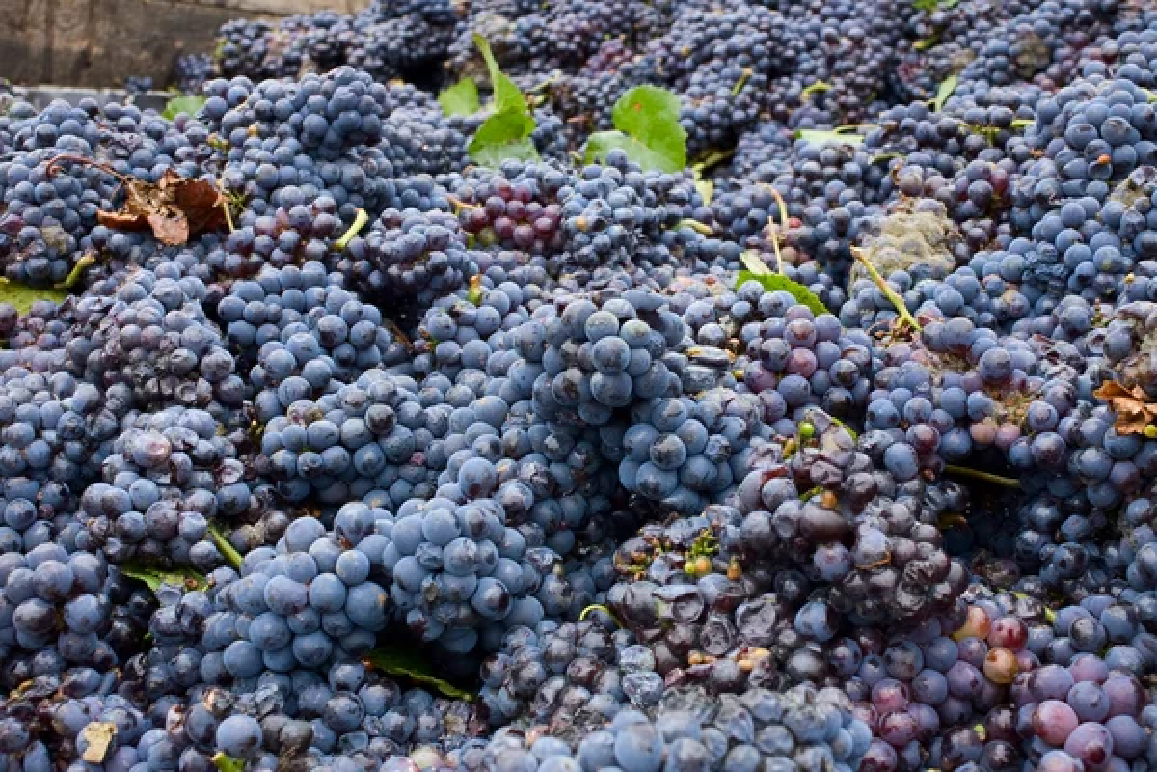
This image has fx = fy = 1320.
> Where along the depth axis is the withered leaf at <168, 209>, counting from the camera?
18.8in.
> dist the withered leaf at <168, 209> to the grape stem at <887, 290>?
10.2in.
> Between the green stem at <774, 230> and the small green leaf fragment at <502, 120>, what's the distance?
5.5in.
